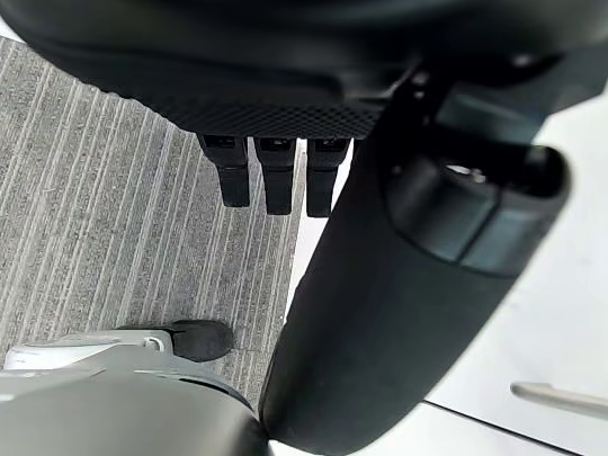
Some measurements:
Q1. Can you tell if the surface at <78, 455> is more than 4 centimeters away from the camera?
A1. Yes

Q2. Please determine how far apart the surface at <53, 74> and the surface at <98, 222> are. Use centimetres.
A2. The surface at <98, 222> lies at a distance from the surface at <53, 74> of about 26.7 centimeters.

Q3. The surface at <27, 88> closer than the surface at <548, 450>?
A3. No

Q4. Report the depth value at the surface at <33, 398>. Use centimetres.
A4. The surface at <33, 398> appears at a camera distance of 9.6 centimeters.

